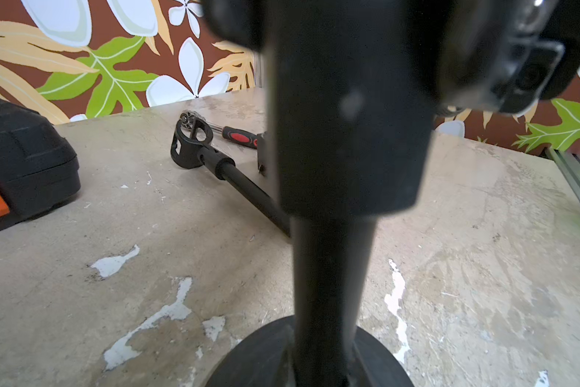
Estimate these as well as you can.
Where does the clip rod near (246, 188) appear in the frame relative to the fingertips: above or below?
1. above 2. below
1
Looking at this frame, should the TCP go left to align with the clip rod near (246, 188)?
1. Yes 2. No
1
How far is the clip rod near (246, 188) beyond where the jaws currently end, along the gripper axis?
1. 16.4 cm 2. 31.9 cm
1
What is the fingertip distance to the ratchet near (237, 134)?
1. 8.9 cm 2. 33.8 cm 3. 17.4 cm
2
